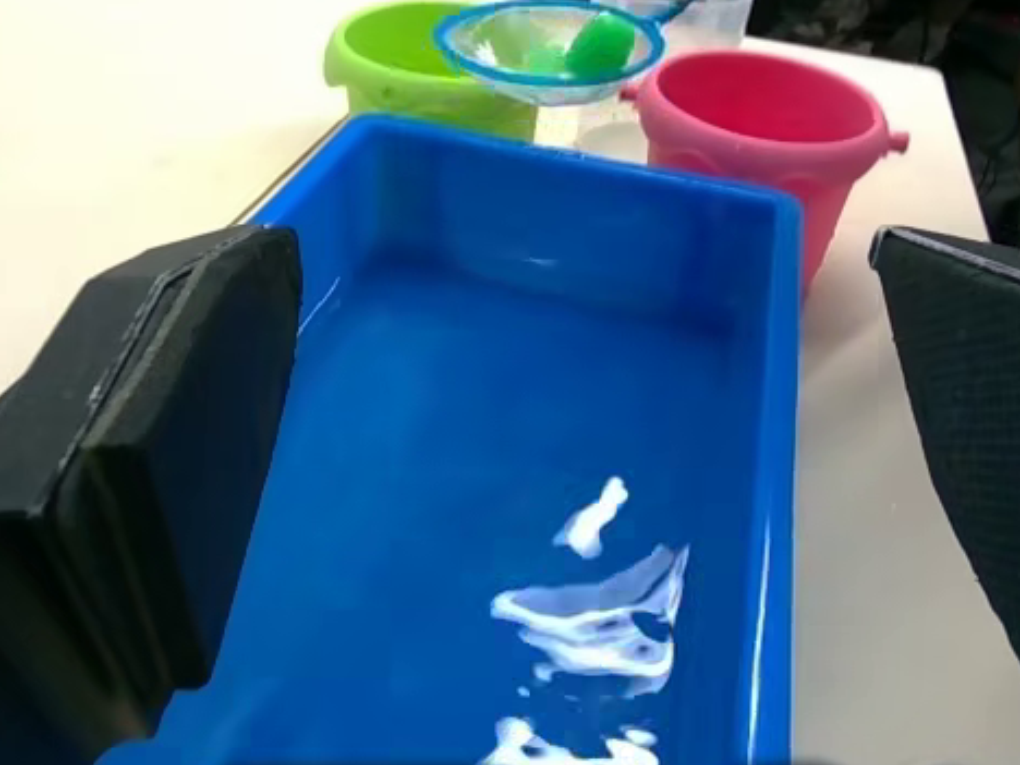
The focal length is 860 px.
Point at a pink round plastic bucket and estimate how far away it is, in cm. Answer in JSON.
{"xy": [770, 120], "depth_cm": 41.7}
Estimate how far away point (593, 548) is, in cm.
26.7
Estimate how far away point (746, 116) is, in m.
0.418
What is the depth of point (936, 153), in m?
0.517
